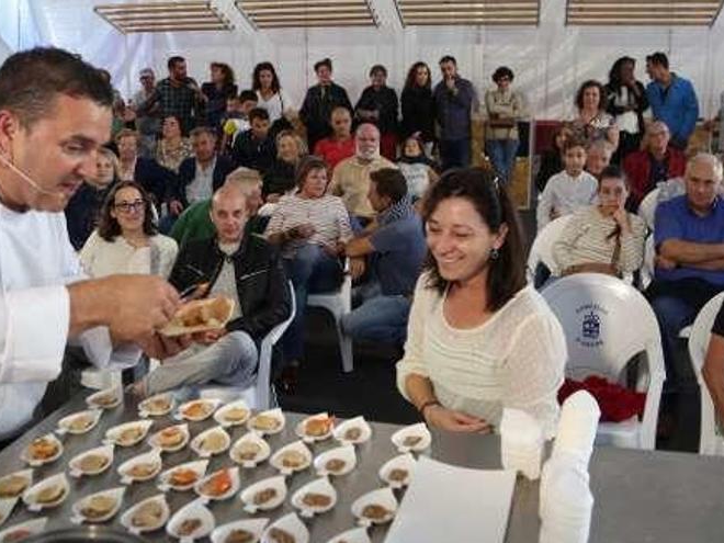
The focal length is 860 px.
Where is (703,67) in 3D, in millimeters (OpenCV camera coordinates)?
(4123, -2463, 10480)

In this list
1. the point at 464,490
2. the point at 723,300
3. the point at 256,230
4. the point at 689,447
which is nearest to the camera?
the point at 464,490

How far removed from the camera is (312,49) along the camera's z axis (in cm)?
1137

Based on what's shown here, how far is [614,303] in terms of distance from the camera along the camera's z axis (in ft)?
10.5

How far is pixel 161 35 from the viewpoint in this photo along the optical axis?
461 inches

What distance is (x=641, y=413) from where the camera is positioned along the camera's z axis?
293cm

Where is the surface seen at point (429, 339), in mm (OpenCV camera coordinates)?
(186, 188, 2387)

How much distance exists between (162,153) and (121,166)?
120cm

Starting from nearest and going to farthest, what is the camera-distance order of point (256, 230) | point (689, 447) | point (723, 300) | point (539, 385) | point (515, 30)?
point (539, 385) → point (723, 300) → point (689, 447) → point (256, 230) → point (515, 30)

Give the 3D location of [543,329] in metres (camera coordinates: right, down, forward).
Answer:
(0.46, 0.15, 2.20)

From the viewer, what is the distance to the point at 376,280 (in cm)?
510

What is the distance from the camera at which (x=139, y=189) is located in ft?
14.0

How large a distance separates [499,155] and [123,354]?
805 centimetres

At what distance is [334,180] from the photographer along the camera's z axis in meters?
6.44

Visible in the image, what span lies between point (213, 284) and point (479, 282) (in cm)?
176

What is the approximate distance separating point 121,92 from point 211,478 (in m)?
10.8

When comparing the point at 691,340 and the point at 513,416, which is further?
the point at 691,340

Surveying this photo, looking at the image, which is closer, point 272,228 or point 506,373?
point 506,373

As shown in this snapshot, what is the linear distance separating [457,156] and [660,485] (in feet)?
27.0

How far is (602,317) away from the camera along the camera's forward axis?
10.6 feet

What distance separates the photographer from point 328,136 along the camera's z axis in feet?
28.3

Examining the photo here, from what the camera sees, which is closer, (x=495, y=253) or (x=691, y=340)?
(x=495, y=253)

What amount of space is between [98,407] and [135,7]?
10346 millimetres
